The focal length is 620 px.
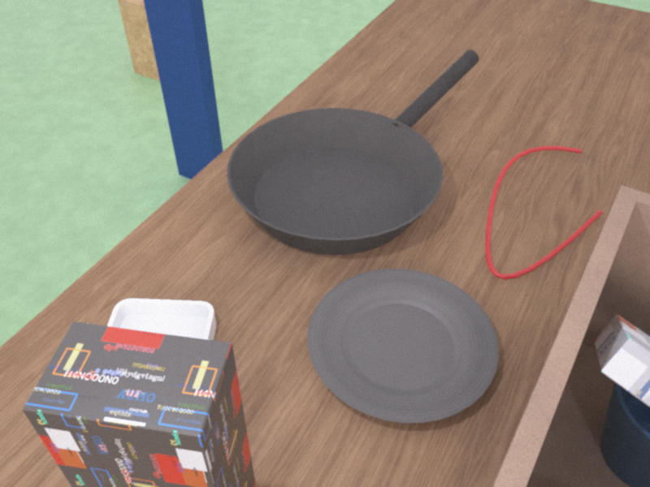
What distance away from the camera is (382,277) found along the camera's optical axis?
613 mm

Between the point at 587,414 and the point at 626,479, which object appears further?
the point at 587,414

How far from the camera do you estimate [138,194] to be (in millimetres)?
2120

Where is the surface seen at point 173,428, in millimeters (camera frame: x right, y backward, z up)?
(-76, -311, -93)

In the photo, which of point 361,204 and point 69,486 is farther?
point 361,204

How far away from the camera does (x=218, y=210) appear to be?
2.312 ft

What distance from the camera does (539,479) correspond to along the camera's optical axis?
0.48m

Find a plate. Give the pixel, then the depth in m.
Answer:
[403, 346], 0.565 m

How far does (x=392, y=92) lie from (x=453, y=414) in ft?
1.72

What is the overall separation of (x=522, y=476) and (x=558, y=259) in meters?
0.39

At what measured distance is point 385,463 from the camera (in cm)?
48.8

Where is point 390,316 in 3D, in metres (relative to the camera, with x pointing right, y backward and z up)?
(0.062, -0.590, -0.069)

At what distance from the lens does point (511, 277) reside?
62.7cm

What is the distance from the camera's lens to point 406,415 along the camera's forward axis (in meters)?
0.50

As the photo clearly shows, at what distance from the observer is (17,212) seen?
6.732 feet

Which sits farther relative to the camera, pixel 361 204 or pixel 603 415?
pixel 361 204

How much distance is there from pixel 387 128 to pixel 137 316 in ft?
1.23
